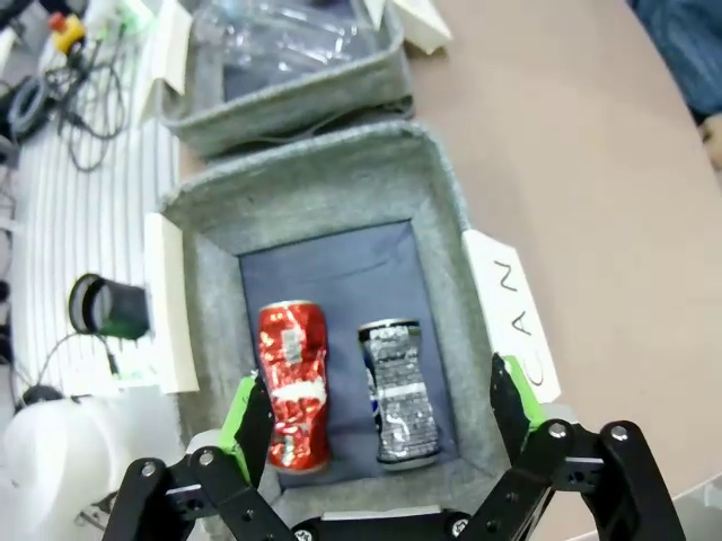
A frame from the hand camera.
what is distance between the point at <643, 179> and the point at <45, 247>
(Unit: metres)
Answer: 0.888
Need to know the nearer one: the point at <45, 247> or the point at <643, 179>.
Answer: point at <643, 179>
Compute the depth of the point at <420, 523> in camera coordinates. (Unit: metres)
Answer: 0.074
